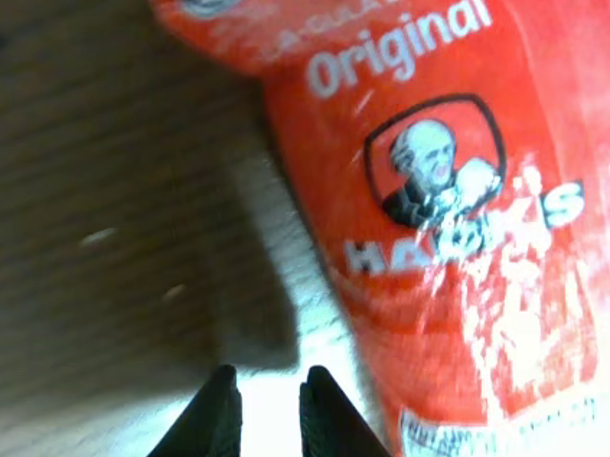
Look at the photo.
How much is the distance from the surface at (205, 456) to the surface at (381, 361) (centimetres)? Answer: 3.6
How far from the camera would you say the surface at (319, 235) is (centimetres)? Answer: 7.8
what is distance of the surface at (3, 212) to the camera
(in centimetres) Answer: 7.5
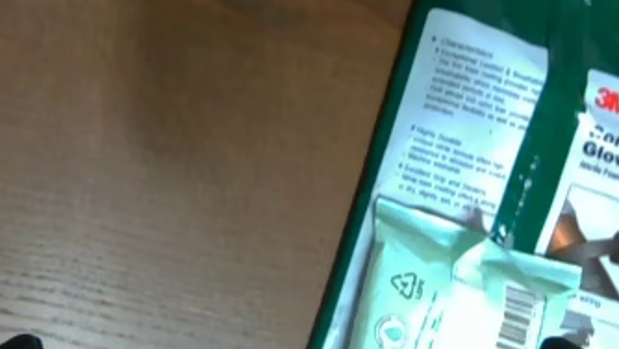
How much is the distance from the surface at (188, 199) to the surface at (490, 327) (centimetres)? Answer: 12.0
How far from the camera would you say the surface at (252, 26) is (centimetres)? Answer: 22.6
what is distance of the surface at (393, 257) to the camera
(in centimetres) Answer: 22.0
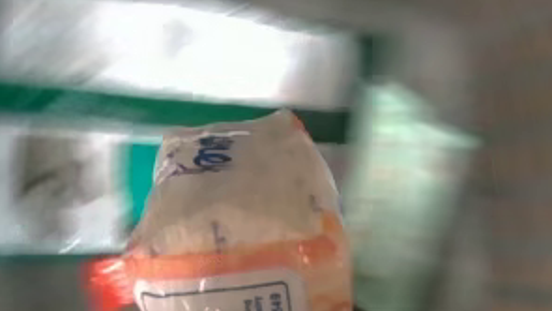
How much is the distance from the surface at (173, 283) to the surface at (393, 152) (centimetres)? Answer: 31.3
How far from the camera would you say the surface at (393, 152) is (centimetres)? Answer: 36.2
what is distance of the surface at (474, 59) to the camera
(in centimetres) Answer: 38.6
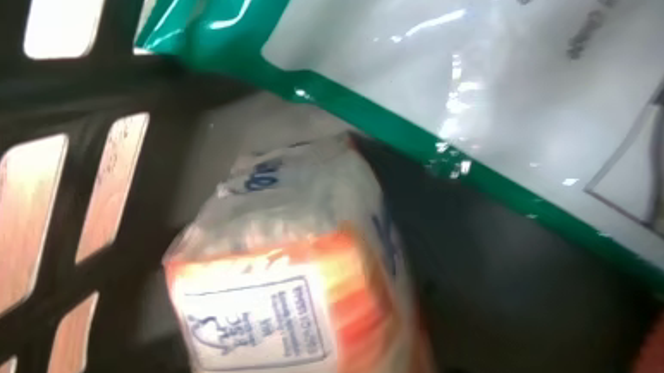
How much is the distance from the surface at (535, 31) to the surface at (470, 296) (centimetres)? Answer: 5.6
How far from the camera would you say the surface at (381, 110) is (centimetres)? Answer: 9.7
what is distance of the surface at (320, 248) to the camera
(in centimetres) Answer: 6.9
